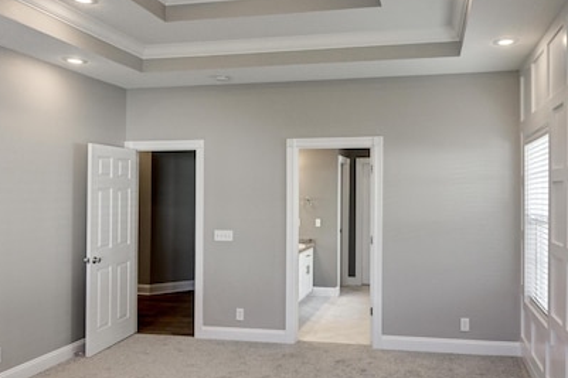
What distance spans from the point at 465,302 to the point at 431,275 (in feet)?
1.23

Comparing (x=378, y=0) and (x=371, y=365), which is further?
(x=371, y=365)

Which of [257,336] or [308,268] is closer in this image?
[257,336]

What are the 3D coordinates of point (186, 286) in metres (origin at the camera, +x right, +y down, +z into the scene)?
(-1.44, 1.44, 8.08)

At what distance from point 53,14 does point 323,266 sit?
5.16 m

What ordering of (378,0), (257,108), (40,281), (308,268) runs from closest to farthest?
(378,0) → (40,281) → (257,108) → (308,268)

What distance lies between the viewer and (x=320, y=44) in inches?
177

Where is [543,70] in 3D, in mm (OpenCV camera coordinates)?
(1832, -843, 3792)

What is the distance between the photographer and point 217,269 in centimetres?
549

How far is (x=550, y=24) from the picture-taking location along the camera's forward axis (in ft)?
11.1

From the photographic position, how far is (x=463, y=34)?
375 centimetres

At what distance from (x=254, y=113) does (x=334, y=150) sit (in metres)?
2.56

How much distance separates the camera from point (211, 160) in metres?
5.48

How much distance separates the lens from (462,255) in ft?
16.2

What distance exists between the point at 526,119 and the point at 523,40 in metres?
0.92

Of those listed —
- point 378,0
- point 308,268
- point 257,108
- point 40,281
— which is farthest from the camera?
point 308,268

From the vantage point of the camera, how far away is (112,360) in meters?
4.74

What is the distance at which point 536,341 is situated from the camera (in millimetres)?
4110

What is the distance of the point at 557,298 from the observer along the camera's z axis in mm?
3378

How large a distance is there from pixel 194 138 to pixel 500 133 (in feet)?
9.61

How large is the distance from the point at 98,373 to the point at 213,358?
37.5 inches

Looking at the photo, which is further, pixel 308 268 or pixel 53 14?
pixel 308 268

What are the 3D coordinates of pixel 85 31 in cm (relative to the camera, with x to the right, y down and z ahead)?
(-151, -120, 408)
